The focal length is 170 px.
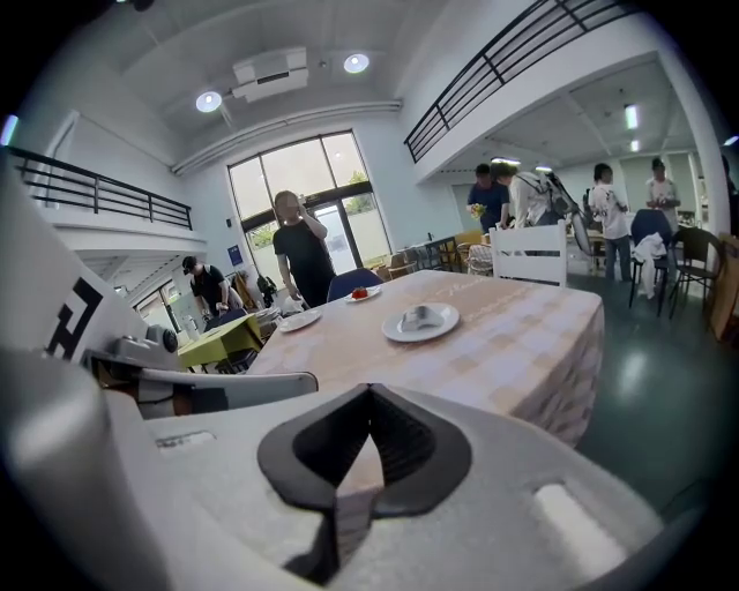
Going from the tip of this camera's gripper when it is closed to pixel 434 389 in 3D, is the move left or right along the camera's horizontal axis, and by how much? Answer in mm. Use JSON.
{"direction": "right", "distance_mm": 81}

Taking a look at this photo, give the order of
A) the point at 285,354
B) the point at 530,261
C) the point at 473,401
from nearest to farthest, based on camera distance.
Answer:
the point at 473,401, the point at 285,354, the point at 530,261

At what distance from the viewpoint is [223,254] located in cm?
335.3

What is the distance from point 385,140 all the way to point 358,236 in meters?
2.746

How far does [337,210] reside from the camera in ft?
12.838

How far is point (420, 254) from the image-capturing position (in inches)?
137.30

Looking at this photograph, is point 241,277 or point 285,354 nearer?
point 285,354

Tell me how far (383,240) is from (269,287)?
116.66 inches

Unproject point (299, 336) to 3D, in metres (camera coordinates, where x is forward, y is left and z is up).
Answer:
(0.460, 0.196, -0.115)

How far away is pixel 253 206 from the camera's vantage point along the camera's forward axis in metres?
3.485

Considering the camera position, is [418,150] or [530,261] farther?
[418,150]

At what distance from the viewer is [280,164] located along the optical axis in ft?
11.279

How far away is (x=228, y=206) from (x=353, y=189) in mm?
3109

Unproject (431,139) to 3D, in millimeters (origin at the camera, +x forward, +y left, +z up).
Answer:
(3037, -1380, 3533)

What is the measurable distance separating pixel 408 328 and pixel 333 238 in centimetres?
404.1

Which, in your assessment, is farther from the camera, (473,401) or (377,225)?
(377,225)

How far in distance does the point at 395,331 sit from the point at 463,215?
5.287 m

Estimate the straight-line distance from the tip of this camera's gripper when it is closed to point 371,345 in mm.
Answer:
212

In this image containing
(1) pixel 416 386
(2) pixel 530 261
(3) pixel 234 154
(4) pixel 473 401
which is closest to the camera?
(4) pixel 473 401

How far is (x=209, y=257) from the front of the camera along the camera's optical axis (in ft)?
10.701

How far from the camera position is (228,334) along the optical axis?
1022 mm

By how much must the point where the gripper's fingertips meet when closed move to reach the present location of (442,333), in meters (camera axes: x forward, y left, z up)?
(0.159, -0.124, -0.008)

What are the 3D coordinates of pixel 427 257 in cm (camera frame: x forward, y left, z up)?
(336.2, -115.6, 74.9)

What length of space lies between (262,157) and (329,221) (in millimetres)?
2505

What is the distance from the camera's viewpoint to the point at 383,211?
13.273 ft

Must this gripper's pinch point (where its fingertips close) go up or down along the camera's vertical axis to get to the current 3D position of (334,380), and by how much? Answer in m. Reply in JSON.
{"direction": "down", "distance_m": 0.076}

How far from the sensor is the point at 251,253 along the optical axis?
3622 millimetres
